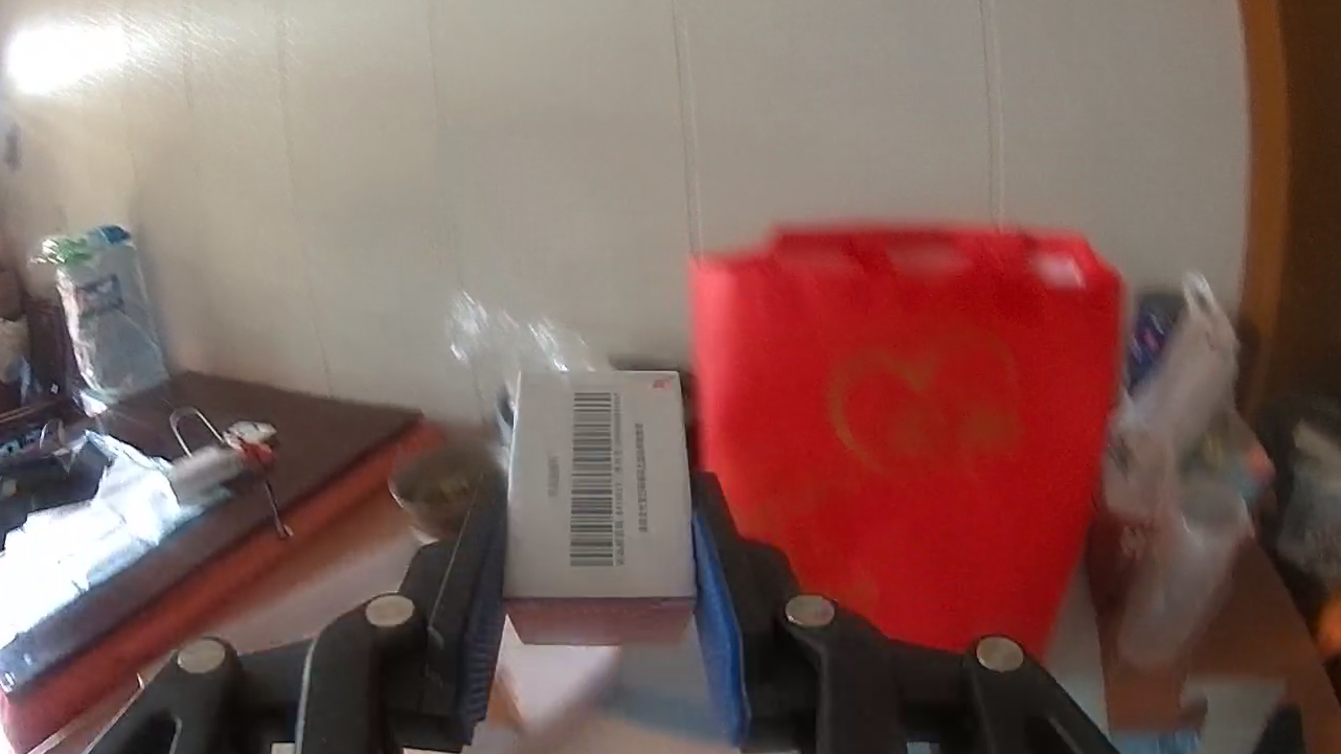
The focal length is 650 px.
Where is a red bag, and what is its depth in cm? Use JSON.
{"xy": [904, 397], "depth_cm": 32.9}
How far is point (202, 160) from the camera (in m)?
1.26
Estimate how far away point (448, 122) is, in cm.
95.5
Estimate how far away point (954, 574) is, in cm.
33.7
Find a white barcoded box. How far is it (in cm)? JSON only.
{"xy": [601, 482], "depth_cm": 11.1}
